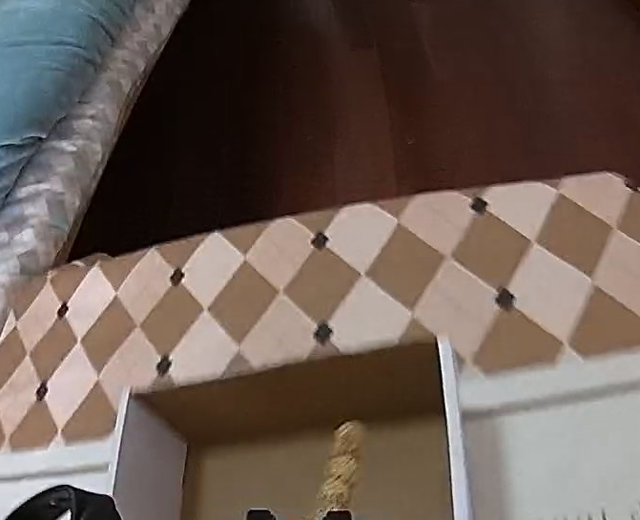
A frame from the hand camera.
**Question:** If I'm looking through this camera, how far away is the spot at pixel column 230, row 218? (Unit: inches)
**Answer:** Approximately 48.4 in.

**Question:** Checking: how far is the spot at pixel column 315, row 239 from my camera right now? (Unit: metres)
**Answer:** Approximately 0.446 m.

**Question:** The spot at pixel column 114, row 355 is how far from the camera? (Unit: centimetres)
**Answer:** Approximately 43.5 cm.

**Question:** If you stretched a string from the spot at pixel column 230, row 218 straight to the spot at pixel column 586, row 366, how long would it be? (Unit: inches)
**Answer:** Approximately 38.9 in.

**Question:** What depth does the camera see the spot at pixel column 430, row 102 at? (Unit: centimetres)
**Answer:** Approximately 129.1 cm.

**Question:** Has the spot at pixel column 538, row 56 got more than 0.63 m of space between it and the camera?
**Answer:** Yes.

